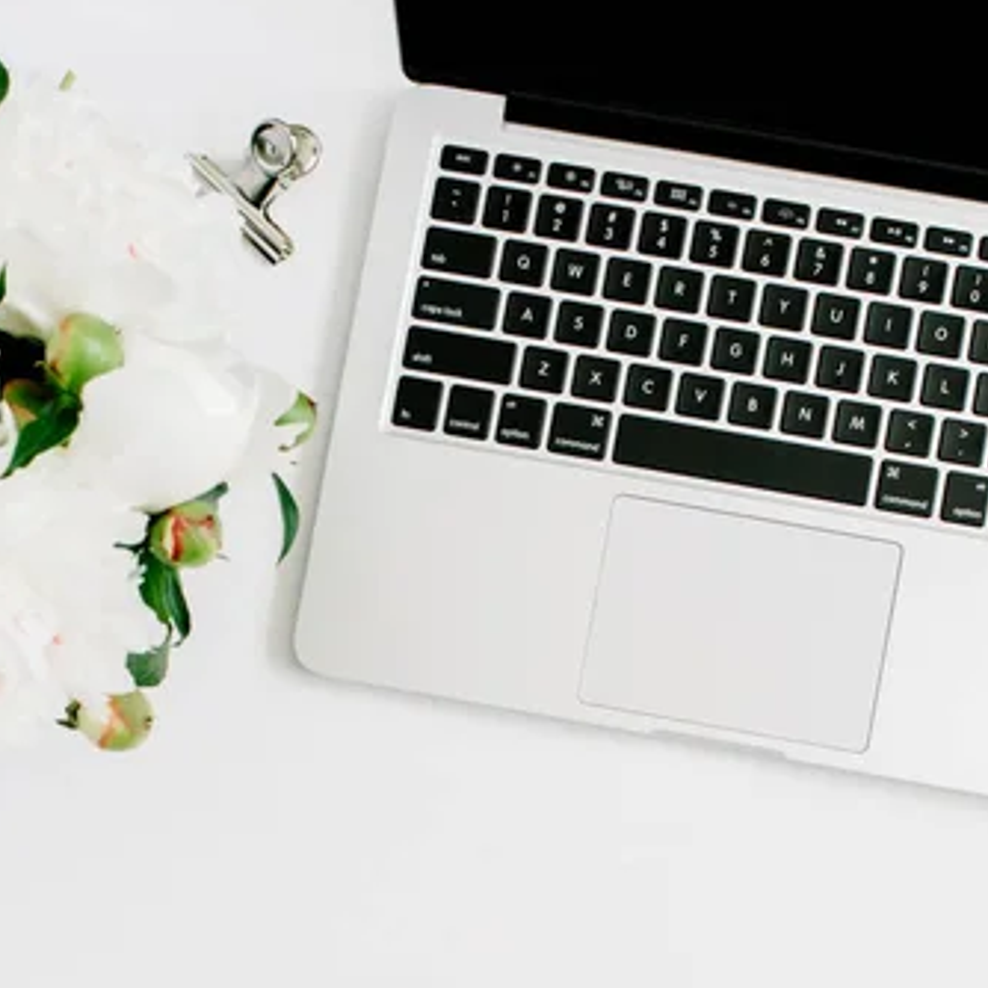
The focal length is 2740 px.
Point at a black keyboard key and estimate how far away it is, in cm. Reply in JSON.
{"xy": [743, 459], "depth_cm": 98.0}
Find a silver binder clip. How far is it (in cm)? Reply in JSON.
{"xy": [264, 181], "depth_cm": 99.6}
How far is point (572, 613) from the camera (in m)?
0.984
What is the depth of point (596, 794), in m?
1.009
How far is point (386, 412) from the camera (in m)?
0.979
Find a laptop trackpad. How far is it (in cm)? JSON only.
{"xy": [741, 622], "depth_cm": 98.8}
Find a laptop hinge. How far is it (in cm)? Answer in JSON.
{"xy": [829, 158], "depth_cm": 98.2}
